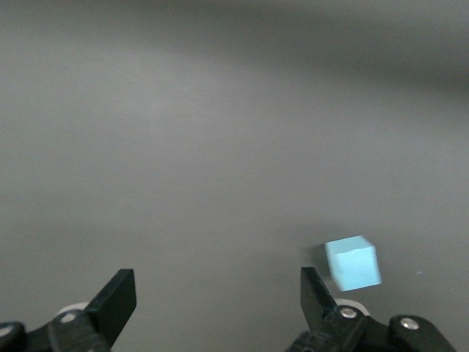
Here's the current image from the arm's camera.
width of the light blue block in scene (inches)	2.9
